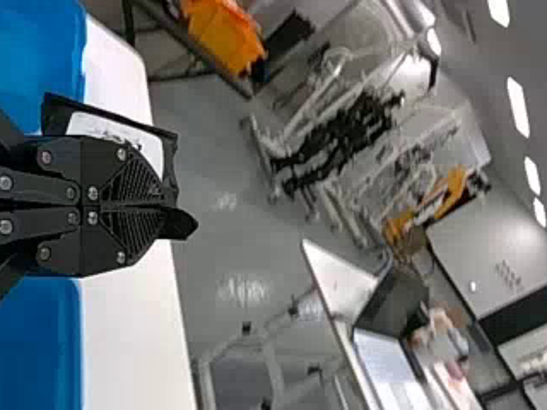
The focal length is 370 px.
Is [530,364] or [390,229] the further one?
[530,364]

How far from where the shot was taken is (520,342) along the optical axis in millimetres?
7627

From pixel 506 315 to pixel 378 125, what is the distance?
22.872ft

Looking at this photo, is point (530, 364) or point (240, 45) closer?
point (240, 45)

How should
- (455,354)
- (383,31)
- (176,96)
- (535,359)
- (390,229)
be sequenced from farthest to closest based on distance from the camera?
(535,359)
(390,229)
(383,31)
(176,96)
(455,354)

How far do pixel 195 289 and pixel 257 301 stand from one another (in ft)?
1.54

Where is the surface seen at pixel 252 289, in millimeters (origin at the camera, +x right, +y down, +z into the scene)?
(-124, 494, 2177)

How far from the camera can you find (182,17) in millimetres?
1416

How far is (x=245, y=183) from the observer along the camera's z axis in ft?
9.78

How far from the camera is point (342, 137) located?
3331 millimetres

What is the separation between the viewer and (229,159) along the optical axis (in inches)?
120.11

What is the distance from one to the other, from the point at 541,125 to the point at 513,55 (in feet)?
3.97

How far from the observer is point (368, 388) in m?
0.93

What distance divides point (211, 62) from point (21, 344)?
133.3 cm

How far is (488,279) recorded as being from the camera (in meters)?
8.10

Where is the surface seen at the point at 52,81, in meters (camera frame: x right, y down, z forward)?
(-0.314, -0.176, 0.530)

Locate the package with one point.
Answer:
[117,130]

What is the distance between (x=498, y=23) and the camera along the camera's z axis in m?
3.97
